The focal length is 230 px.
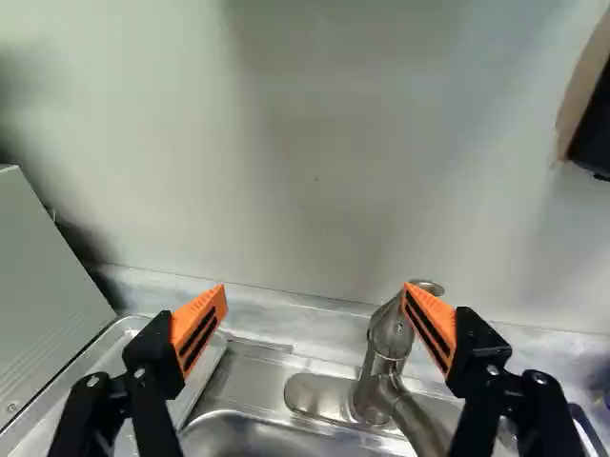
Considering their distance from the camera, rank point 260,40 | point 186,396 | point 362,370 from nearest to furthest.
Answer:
point 260,40, point 362,370, point 186,396

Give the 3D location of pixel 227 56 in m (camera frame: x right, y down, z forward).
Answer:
(-0.089, -0.186, 0.230)

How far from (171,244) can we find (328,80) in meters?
0.354

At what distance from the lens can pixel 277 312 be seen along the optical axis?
0.395 m

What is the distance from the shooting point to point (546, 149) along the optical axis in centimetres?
21.9

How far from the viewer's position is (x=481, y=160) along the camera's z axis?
0.777 ft

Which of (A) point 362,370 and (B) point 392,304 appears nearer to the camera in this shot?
(B) point 392,304

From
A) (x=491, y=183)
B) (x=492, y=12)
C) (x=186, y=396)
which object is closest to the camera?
(x=492, y=12)

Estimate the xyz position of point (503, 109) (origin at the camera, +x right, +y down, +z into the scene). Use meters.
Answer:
(0.179, -0.121, 0.210)

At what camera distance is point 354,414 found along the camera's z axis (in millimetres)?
319

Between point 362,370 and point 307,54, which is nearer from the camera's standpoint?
point 307,54

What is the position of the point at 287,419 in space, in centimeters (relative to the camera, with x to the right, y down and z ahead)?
(-3.8, 26.1, 32.4)

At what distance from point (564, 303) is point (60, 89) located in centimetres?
73.4

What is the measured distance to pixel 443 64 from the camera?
202mm

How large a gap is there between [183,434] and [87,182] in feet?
1.336

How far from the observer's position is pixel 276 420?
324 millimetres

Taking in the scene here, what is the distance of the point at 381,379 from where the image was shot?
0.250 meters

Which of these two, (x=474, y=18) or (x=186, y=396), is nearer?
(x=474, y=18)

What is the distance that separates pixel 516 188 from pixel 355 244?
0.620 feet

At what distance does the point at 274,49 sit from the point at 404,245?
26.8cm

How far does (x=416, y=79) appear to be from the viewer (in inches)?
8.33

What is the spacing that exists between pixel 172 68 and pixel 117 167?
0.177 m

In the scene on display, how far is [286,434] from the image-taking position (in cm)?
31.7
